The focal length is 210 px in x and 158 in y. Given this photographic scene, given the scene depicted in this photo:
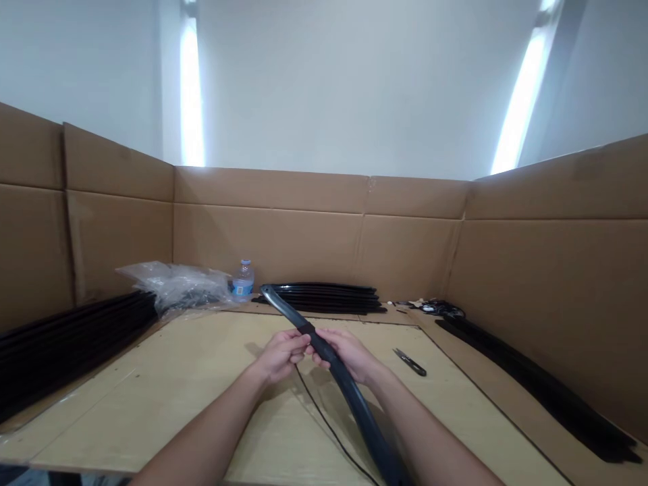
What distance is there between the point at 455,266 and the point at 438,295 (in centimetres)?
17.2

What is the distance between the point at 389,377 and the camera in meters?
0.325

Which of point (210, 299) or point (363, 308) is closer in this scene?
point (210, 299)

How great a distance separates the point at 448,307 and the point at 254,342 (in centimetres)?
70.1

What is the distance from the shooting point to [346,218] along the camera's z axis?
796mm

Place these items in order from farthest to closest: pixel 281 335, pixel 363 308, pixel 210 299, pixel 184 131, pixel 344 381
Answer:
pixel 184 131 > pixel 363 308 > pixel 210 299 > pixel 281 335 > pixel 344 381

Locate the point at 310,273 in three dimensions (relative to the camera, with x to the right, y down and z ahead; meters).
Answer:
(-0.055, 0.157, 0.826)

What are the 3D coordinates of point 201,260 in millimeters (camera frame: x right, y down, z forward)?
(-488, 91, 803)

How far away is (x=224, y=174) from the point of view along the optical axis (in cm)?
73.6

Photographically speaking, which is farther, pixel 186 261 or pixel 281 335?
pixel 186 261

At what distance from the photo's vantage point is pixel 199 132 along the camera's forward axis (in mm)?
885

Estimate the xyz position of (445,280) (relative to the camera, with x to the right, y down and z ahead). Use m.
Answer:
(0.466, 0.194, 0.877)

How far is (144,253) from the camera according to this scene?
66.4cm

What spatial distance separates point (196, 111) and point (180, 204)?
1.861ft

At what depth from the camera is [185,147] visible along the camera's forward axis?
2.846ft

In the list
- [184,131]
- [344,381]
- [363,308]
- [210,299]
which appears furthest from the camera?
[184,131]

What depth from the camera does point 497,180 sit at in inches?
29.32

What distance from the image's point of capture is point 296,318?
0.404 m

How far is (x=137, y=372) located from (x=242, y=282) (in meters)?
0.386

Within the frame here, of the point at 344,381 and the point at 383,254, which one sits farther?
the point at 383,254

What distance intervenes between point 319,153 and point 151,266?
0.723 m

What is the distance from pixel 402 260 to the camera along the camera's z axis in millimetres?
854

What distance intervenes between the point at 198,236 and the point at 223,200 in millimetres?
215
